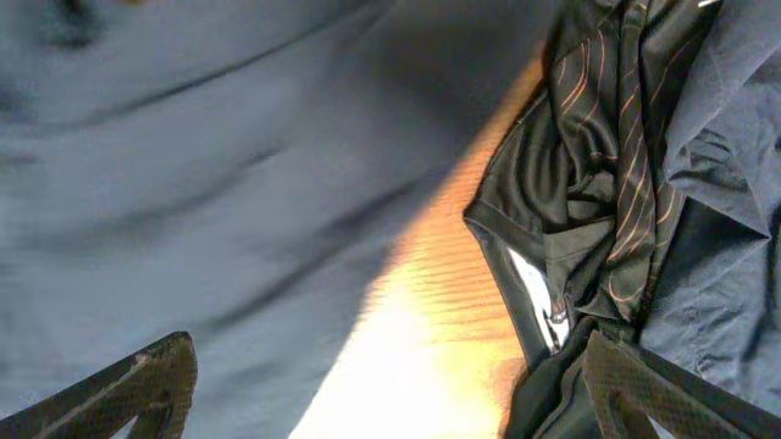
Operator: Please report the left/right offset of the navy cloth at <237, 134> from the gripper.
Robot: Left by 10.0 cm
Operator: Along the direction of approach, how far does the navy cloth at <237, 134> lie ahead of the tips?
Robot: 18.8 cm
